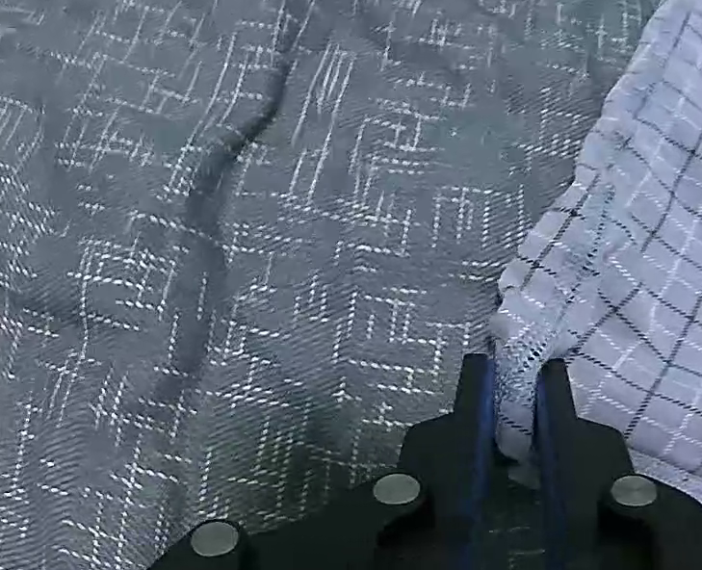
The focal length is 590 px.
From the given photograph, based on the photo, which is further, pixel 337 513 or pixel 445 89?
pixel 445 89

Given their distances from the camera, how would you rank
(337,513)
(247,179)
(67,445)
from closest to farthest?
(337,513) → (67,445) → (247,179)

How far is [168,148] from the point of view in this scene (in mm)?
143

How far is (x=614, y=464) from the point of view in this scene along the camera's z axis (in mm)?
83

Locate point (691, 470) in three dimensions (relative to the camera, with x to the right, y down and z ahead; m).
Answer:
(0.071, 0.042, 0.111)

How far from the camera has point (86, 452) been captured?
0.118m

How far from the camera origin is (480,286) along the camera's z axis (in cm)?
13.3

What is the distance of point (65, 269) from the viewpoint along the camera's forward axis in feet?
0.429

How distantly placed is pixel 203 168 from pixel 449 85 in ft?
0.223

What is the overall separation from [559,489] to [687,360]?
5.8 centimetres

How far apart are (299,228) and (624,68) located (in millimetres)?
107

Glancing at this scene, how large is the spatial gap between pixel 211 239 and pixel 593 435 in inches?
3.58

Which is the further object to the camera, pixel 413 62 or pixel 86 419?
pixel 413 62

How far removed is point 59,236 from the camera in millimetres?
133

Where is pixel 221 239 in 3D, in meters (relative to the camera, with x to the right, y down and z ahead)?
(-0.030, -0.010, 0.136)

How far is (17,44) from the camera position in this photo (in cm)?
15.3

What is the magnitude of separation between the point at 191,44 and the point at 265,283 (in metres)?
0.073

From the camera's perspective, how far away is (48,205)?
0.136 metres

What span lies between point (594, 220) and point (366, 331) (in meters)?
0.058

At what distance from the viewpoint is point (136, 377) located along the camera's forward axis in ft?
0.407

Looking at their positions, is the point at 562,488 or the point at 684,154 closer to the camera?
the point at 562,488

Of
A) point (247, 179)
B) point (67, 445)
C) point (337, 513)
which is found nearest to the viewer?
point (337, 513)

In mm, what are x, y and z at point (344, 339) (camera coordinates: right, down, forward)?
(-2, 12, 129)
